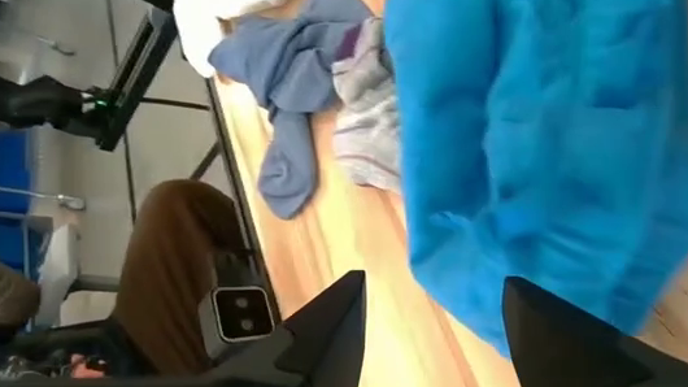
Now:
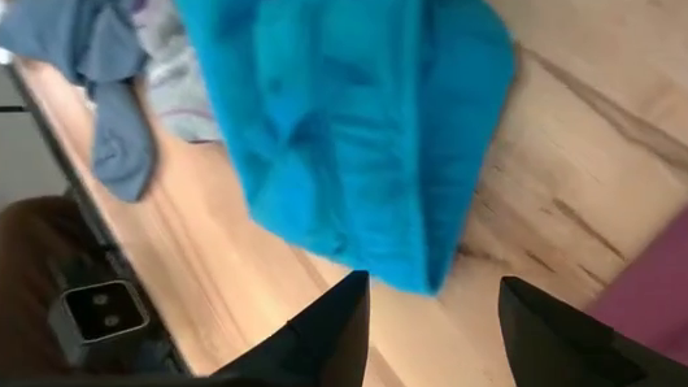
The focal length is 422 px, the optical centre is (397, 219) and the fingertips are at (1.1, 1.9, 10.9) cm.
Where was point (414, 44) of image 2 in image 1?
[657, 177]
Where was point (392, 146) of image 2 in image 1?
[601, 262]
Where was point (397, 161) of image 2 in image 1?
[600, 276]
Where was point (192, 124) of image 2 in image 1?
[368, 171]
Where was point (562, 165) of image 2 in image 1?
out of view
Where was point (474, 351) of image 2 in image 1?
out of view
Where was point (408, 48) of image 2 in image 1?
[650, 180]
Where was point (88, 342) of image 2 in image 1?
[228, 340]
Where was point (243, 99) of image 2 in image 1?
[437, 170]
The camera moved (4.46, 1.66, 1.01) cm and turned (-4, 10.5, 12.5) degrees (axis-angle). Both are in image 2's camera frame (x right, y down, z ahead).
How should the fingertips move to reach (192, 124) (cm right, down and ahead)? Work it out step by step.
In image 1: (368, 171)
Lens distortion: small
Corrected for the turn = (368, 171) rotated by (4, -10.5, -12.5) degrees = (275, 155)
Disparity in x = 275 - 192 = 83 px
Pixels from centre = 275 - 397 = -122 px
Depth = (focal length * move right - pixels from centre * move ahead) / disparity = (422 * 4.46 - (-122) * 1.01) / 83 = (1882.12 - (-123.22)) / 83 = 2005.34 / 83 = 24.2 cm
Right of the camera = (x - centre x) * depth / focal length = (192 - 397) * 24.2 / 422 = -11.8 cm
Down from the camera = (y - centre y) * depth / focal length = (124 - 219) * 24.2 / 422 = -5.4 cm
From the fingertips = (right, down, depth) - fingertips = (-11.8, -5.4, 24.2) - (1.1, 1.9, 10.9) = (-12.9, -7.3, 13.3) cm
Between the fingers? no
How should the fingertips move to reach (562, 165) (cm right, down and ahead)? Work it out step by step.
In image 1: out of view, so can't triangulate
Depth by eye: about 17.0 cm
Right of the camera = (x - centre x) * depth / focal length = (562 - 397) * 17.0 / 422 = 6.6 cm
Down from the camera = (y - centre y) * depth / focal length = (165 - 219) * 17.0 / 422 = -2.2 cm
From the fingertips = (right, down, depth) - fingertips = (6.6, -2.2, 17.0) - (1.1, 1.9, 10.9) = (5.5, -4.1, 6.1) cm
Between the fingers? no
